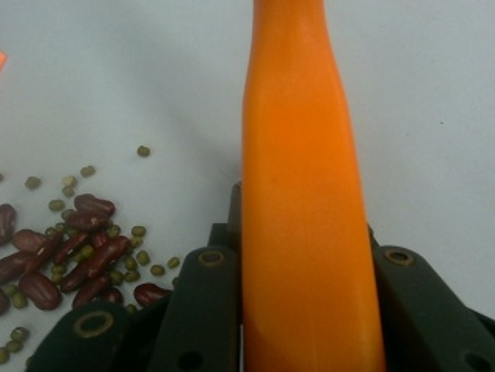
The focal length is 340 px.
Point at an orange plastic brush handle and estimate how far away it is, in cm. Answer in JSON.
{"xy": [311, 299], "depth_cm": 6.4}
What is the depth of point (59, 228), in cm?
12.4
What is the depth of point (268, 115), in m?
0.077
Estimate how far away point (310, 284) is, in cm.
6.5
